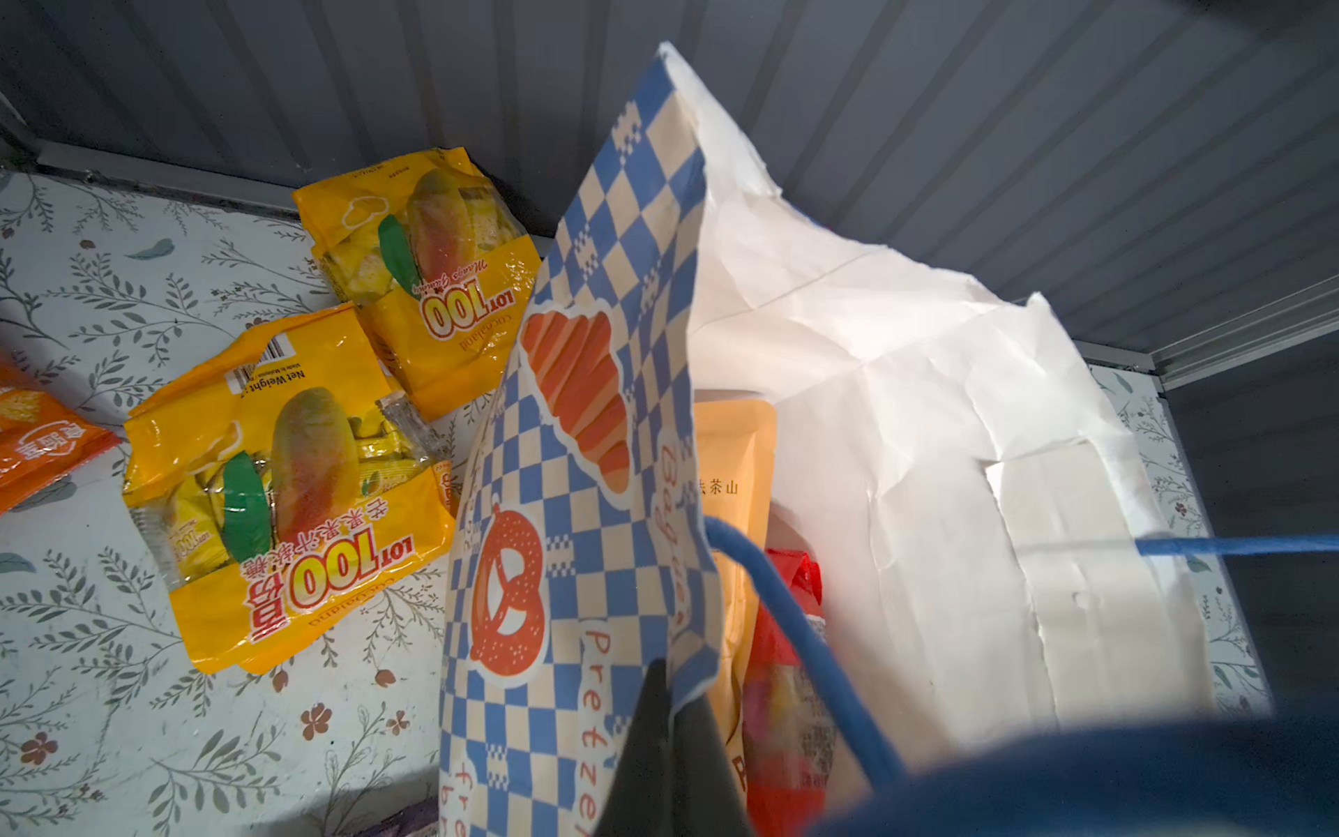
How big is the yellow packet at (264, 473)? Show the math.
True size ≈ 16.2 cm
Edge pixels: (196, 368), (352, 609)
Size in pixels = √((352 − 196)² + (609 − 368)²) = 287 px
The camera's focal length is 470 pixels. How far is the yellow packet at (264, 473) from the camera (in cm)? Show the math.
Depth = focal length × true size / size in pixels = 470 × 16.2 / 287 = 26.5 cm
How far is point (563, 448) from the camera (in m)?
0.143
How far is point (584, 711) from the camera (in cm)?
12.8
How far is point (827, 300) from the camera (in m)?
0.171
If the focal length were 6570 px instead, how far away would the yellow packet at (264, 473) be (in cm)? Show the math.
Depth = focal length × true size / size in pixels = 6570 × 16.2 / 287 = 370.9 cm
